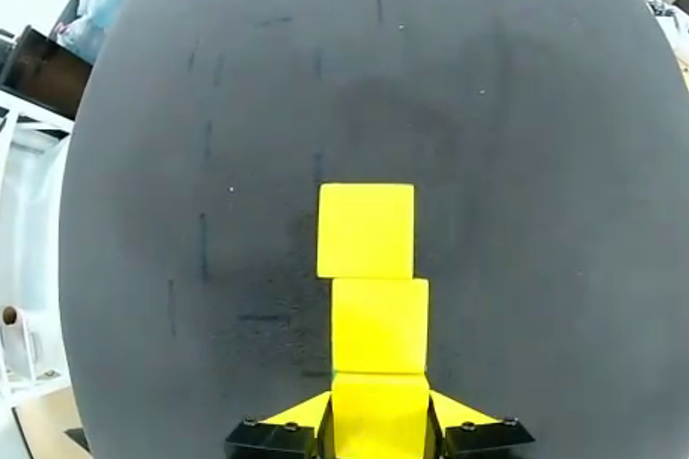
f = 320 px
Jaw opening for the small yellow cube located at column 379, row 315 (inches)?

About 1.1 inches.

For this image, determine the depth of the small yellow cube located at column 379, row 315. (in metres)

Roughly 0.094 metres.

